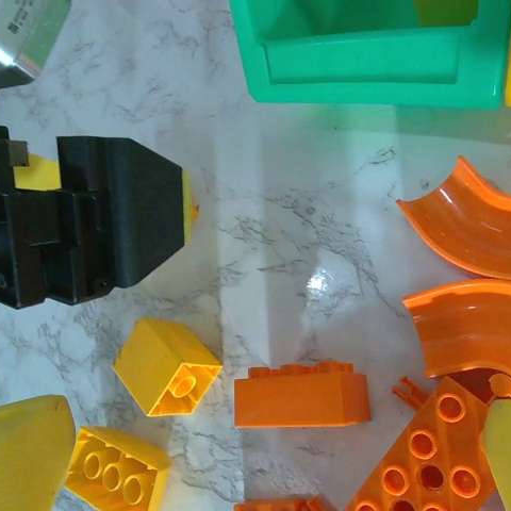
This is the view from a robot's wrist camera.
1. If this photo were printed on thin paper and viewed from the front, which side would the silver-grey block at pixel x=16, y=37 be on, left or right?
left
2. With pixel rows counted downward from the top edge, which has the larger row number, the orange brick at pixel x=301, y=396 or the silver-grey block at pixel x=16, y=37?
the orange brick
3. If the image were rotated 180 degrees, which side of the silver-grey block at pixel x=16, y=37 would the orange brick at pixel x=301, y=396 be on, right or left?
left
